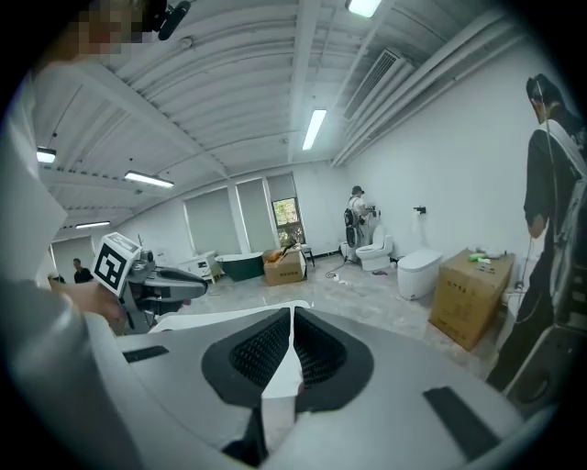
Now determine: point [208, 268] or point [386, 251], which is farther from the camera? Answer in JSON. -> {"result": "point [208, 268]"}
Now determine: point [250, 297] or point [206, 226], which is farther from the camera? Answer in JSON. -> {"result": "point [206, 226]"}
Now determine: point [191, 237] or point [294, 285], which is farther from the camera? Answer in JSON. -> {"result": "point [191, 237]"}
